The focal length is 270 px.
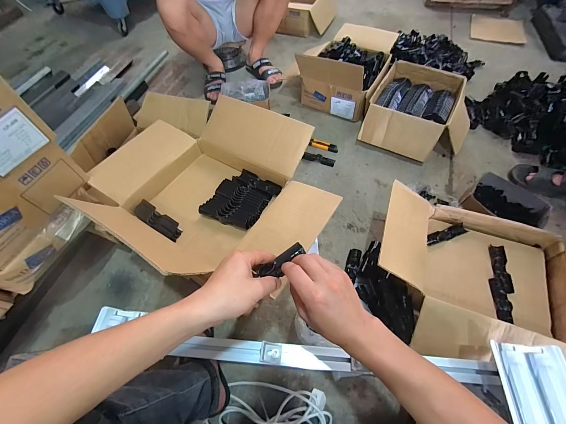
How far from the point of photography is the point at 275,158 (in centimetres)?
67.5

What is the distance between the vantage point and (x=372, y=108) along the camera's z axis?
1.003 meters

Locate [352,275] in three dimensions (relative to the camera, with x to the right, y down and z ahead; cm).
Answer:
(19.9, 18.1, 76.6)

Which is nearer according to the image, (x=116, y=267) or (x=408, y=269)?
(x=408, y=269)

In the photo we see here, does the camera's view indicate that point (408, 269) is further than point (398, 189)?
No

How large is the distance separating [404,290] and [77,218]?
0.848 meters

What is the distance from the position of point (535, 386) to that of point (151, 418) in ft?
2.098

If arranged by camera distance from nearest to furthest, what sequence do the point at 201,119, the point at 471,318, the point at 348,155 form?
the point at 471,318 → the point at 201,119 → the point at 348,155

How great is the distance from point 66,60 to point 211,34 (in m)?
0.977

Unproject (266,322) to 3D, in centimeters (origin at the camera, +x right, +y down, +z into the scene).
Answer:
(-4.4, 30.0, 72.7)

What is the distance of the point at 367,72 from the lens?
112.1 cm

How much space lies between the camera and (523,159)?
1.034m

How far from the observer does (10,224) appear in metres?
0.530

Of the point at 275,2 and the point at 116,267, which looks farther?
the point at 275,2

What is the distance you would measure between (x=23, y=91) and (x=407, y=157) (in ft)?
5.274

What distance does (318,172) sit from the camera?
39.53 inches

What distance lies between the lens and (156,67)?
1.398 meters

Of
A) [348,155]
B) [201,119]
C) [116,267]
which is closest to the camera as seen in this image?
[116,267]

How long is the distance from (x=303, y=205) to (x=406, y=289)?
1.261ft

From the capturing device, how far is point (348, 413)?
619mm

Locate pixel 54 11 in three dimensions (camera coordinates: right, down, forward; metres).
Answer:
(-1.514, -1.333, 1.780)

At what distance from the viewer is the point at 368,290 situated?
0.751 meters

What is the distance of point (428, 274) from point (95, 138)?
98.1 centimetres
